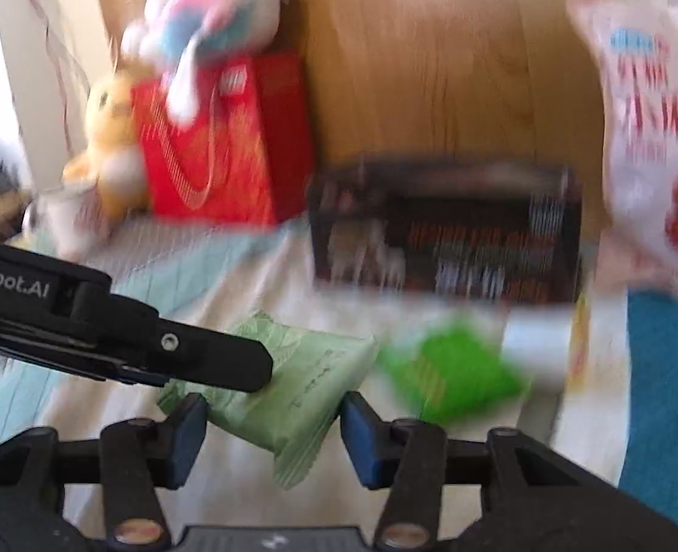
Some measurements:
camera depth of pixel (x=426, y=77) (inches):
17.8
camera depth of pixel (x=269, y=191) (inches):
19.4
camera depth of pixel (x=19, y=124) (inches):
26.3
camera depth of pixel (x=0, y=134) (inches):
27.8
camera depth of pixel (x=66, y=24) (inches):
27.0
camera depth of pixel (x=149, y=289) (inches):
14.6
